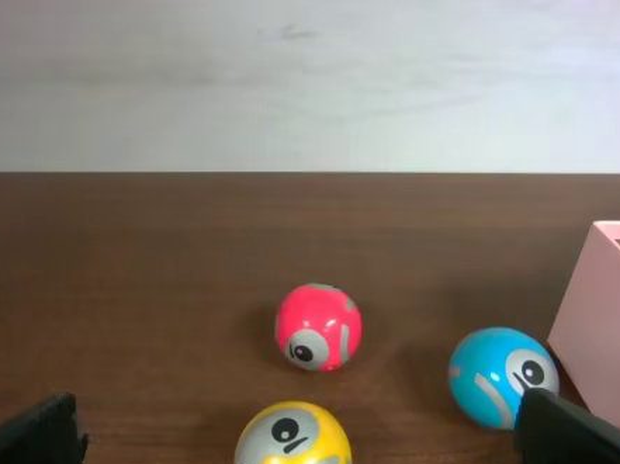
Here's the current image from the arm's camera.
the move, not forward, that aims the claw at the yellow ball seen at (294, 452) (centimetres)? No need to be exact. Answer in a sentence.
Getting the TCP in line with the yellow ball seen at (294, 452) takes 0 cm to the left and 10 cm down.
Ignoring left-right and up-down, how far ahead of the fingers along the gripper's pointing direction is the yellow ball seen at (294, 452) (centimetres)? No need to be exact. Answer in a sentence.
Measured along the approach axis, the fingertips are short of the yellow ball seen at (294, 452) by 7 cm.
